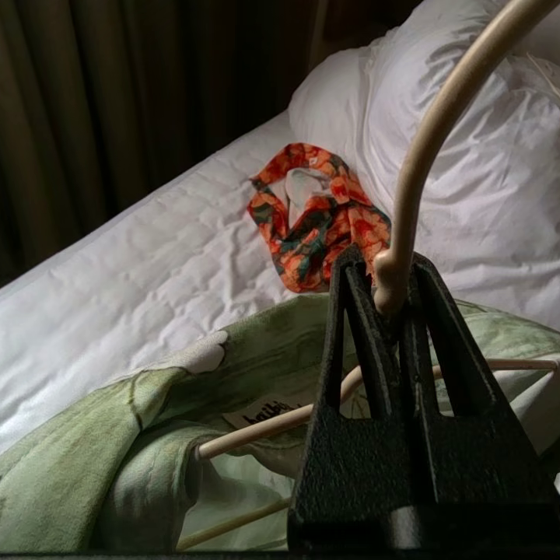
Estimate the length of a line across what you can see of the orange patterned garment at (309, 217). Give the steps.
Actual span ~ 22.7 cm
Edge pixels: (263, 240), (363, 191)
Span in the image = sqrt((363 - 263)**2 + (240 - 191)**2) = 111 px
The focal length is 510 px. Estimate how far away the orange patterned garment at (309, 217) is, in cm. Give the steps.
Distance = focal length * actual span / span in the image = 510 * 22.7 / 111 = 104.3 cm
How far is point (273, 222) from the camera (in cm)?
104.2
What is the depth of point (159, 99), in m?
1.724
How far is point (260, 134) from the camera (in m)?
1.317
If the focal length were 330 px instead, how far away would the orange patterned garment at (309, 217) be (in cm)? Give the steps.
Distance = focal length * actual span / span in the image = 330 * 22.7 / 111 = 67.5 cm
